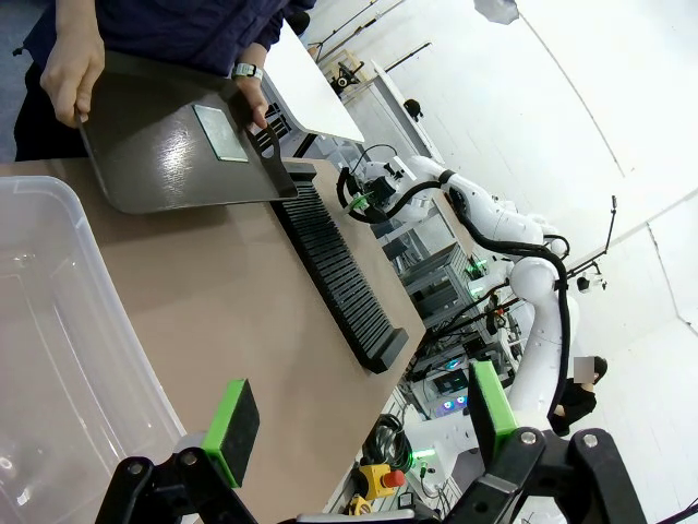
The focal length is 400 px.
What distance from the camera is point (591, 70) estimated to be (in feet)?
10.360

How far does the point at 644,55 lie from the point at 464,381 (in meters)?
3.766

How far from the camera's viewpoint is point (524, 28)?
3301 millimetres

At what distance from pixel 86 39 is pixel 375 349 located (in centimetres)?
73.9

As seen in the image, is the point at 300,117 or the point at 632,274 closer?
the point at 300,117

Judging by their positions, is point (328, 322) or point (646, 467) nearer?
point (328, 322)

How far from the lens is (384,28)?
152.12 inches

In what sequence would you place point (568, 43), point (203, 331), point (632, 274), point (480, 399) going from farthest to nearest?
point (632, 274)
point (568, 43)
point (203, 331)
point (480, 399)

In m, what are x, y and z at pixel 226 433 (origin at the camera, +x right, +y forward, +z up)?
(-0.037, 0.107, -0.049)

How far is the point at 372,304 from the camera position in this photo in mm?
897

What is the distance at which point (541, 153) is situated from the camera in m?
3.627

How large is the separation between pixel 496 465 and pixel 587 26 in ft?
15.023

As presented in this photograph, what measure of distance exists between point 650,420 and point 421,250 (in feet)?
9.810

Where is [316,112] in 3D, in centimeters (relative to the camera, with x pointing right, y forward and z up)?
(-11.3, 129.9, 53.6)

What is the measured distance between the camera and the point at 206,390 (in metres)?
0.458

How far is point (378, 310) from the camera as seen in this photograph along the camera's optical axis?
0.907 meters

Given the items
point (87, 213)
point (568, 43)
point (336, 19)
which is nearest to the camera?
point (87, 213)

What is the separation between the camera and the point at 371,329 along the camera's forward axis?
0.842 meters

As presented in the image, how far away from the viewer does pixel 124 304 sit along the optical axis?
1.356ft

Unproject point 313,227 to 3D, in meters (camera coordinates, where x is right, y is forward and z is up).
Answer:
(-0.076, 0.840, 0.086)

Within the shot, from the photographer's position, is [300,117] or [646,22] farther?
[646,22]

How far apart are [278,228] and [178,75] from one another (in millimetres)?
350

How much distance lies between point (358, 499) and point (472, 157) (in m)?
3.807
